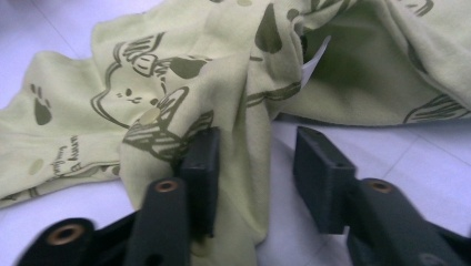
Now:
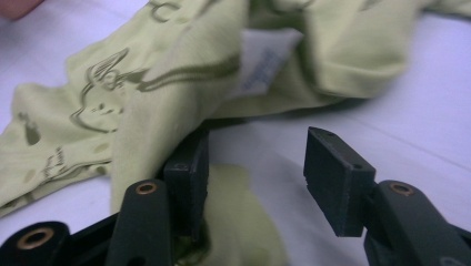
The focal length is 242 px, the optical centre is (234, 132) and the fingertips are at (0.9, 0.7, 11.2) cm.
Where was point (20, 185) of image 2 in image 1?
[25, 177]
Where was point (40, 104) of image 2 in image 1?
[59, 80]
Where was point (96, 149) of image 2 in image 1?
[118, 147]
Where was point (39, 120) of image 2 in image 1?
[54, 98]
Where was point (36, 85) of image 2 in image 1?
[58, 55]
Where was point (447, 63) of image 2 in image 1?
out of view
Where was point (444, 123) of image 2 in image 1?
out of view
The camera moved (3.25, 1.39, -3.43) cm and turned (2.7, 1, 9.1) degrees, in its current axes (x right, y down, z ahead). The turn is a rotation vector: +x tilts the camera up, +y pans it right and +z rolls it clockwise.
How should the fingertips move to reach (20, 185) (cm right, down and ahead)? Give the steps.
Same point in image 1: (25, 177)
Lens distortion: small
Without the rotation = (25, 177) rotated by (-2.7, -1, -9.1) degrees = (26, 224)
Shift in y = 224 - 185 = 39 px
Pixels from centre = 224 - 132 = 92 px
Depth = (focal length · move down - pixels from centre · move ahead) / shift = (242 · 1.39 - 92 · (-3.43)) / 39 = (336.38 - (-315.56)) / 39 = 651.94 / 39 = 16.7 cm
Right of the camera = (x - centre x) · depth / focal length = (20 - 234) · 16.7 / 242 = -14.8 cm
Down from the camera = (y - centre y) · depth / focal length = (185 - 132) · 16.7 / 242 = 3.7 cm
From the fingertips = (right, down, depth) - fingertips = (-14.8, 3.7, 16.7) - (0.9, 0.7, 11.2) = (-15.7, 3.0, 5.5) cm
Is that point where the fingertips would close? no
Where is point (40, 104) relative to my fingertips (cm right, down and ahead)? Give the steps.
Same point in image 1: (59, 80)
Lens distortion: small
Without the rotation = (59, 80) rotated by (-2.7, -1, -9.1) degrees = (48, 120)
Shift in y = 120 - 104 = 16 px
Pixels from centre = 120 - 132 = -12 px
Depth = (focal length · move down - pixels from centre · move ahead) / shift = (242 · 1.39 - (-12) · (-3.43)) / 16 = (336.38 - 41.16) / 16 = 295.22 / 16 = 18.5 cm
Right of the camera ≈ -15.0 cm
Down from the camera ≈ -2.1 cm
From the fingertips = (right, down, depth) - fingertips = (-15.0, -2.1, 18.5) - (0.9, 0.7, 11.2) = (-15.9, -2.8, 7.3) cm
Is that point where the fingertips would close? no
